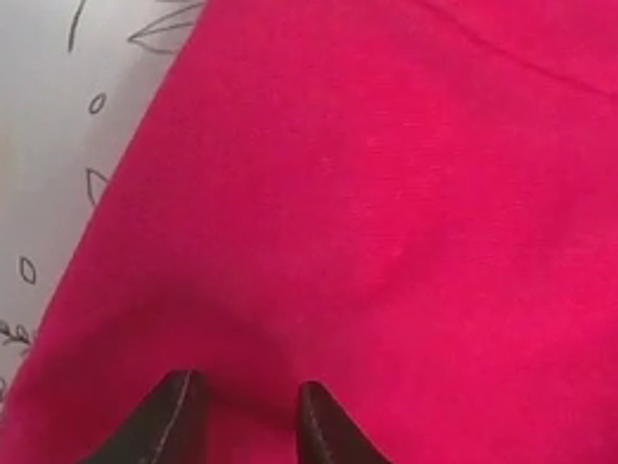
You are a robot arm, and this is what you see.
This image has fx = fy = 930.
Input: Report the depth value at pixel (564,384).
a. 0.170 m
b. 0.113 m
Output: a
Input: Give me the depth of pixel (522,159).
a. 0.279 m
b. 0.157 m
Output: b
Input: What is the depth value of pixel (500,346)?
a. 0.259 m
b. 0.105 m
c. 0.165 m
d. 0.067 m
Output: c
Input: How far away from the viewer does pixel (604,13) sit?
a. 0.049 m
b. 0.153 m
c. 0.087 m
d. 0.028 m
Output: b
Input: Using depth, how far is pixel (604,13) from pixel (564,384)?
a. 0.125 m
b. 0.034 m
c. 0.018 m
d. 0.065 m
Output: d
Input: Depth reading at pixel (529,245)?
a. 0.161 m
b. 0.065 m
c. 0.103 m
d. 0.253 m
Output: a
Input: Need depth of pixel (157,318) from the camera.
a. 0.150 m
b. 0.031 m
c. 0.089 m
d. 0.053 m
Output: a
